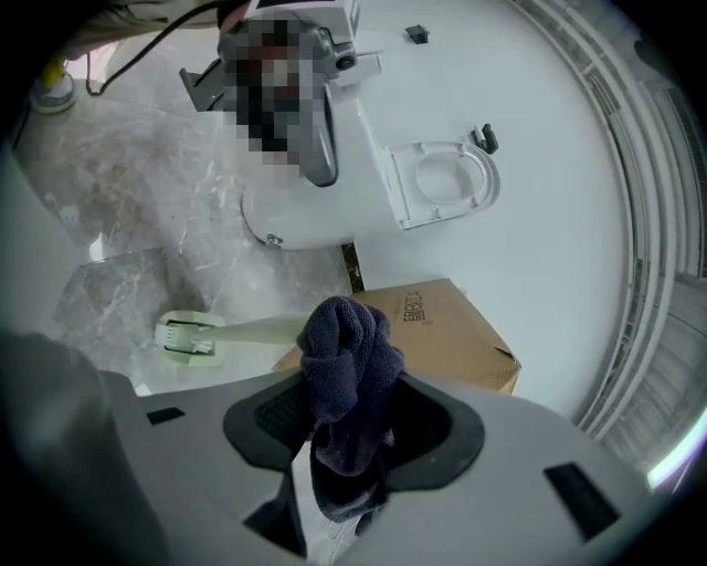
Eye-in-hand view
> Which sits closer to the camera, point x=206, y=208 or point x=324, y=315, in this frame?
point x=324, y=315
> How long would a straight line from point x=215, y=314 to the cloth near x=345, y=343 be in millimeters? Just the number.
415
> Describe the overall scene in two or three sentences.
A gripper holds a dark, fuzzy cloth in a bathroom-like space with a white toilet whose seat is in view. A cardboard box and a pale green brush-like tool are nearby on a grey marbled floor. Another device with a partly pixelated area and part of a person's leg and shoe appear near the top left.
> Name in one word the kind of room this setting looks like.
Bathroom
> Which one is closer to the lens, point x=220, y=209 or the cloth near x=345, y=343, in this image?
cloth near x=345, y=343
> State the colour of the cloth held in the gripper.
Dark navy blue
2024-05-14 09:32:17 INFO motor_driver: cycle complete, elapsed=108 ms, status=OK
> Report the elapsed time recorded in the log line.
108 ms
